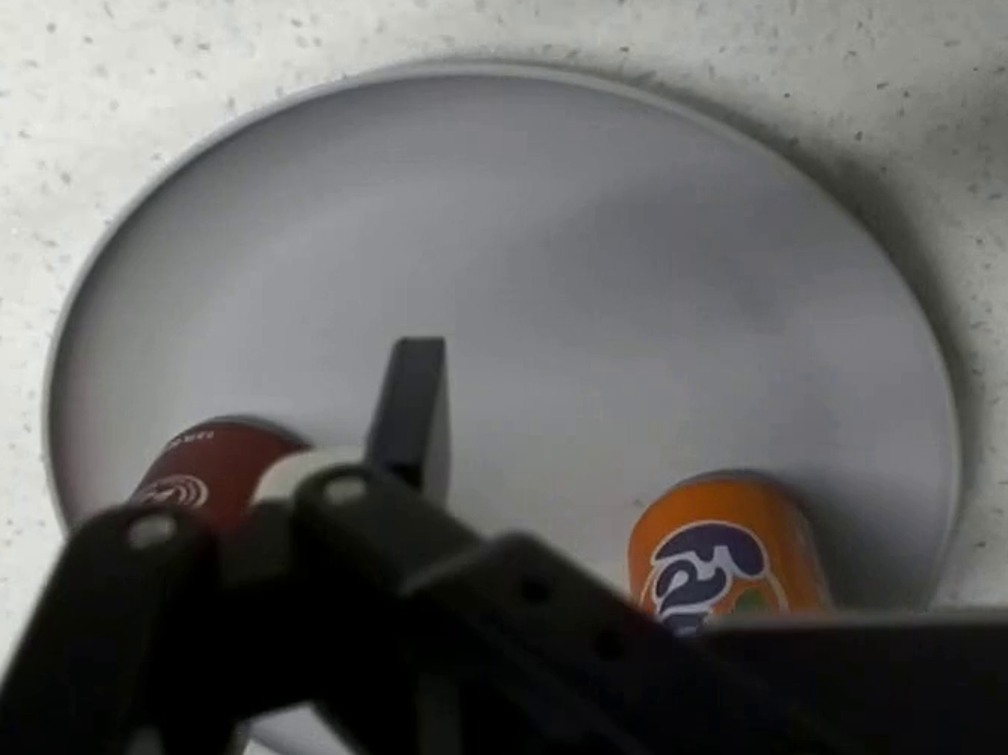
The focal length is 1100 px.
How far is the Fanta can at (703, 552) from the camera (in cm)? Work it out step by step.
Actual size ≈ 5.3 cm
Opposite edges: (628, 565), (811, 534)
Size in pixels = √((811 - 628)² + (565 - 534)²) = 186 px
Distance = focal length × actual size / size in pixels = 1100 × 5.3 / 186 = 31.3 cm
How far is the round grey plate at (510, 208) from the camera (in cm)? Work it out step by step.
Actual size ≈ 23.5 cm
Opposite edges: (88, 269), (946, 372)
Size in pixels = √((946 - 88)² + (372 - 269)²) = 864 px
Distance = focal length × actual size / size in pixels = 1100 × 23.5 / 864 = 29.9 cm
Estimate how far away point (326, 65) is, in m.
0.28
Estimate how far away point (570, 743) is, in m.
0.08
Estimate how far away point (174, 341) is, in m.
0.32
